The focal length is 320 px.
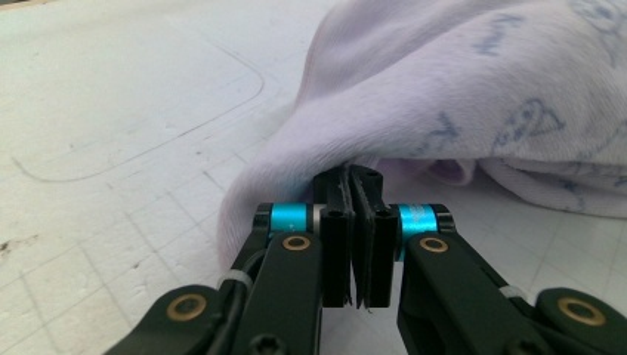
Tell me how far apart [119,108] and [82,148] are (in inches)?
1.42

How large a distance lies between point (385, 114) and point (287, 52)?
7.33 inches

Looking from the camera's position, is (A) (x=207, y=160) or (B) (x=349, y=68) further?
(A) (x=207, y=160)

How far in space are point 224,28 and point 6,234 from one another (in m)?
0.213

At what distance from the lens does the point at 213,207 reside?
14.7 centimetres

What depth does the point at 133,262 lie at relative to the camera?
0.413 feet

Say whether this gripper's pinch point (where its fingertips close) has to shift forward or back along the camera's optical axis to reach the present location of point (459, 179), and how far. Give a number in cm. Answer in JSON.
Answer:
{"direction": "forward", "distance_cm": 5.3}

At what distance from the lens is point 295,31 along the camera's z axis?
0.282m

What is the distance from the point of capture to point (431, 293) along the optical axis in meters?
0.060

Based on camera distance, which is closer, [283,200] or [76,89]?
[283,200]

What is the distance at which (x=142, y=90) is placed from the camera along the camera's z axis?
204 mm

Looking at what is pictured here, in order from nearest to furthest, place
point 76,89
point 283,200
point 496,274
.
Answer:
point 496,274, point 283,200, point 76,89

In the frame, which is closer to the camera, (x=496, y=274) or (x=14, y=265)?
(x=496, y=274)

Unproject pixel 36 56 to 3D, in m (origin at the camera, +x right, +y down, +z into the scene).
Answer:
(-0.192, -0.084, 0.220)

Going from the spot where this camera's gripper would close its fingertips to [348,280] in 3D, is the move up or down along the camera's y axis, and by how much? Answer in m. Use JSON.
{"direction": "down", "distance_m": 0.019}

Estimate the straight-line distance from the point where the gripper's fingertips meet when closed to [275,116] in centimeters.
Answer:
10.1

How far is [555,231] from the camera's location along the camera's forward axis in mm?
155

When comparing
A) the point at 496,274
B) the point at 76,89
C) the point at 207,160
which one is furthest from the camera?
the point at 76,89

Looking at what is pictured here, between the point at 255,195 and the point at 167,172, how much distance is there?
0.082 meters

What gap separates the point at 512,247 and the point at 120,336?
0.163 metres

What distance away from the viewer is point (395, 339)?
0.377ft

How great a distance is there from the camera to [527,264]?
141 millimetres

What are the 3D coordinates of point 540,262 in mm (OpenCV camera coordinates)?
(101, 38, 142)

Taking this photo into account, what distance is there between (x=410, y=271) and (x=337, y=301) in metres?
0.022

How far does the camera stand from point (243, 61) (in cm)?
23.9

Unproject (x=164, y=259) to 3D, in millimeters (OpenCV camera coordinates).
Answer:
(-59, 33, 128)

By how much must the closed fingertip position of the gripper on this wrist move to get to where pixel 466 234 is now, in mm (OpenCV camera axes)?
(62, 19, 36)
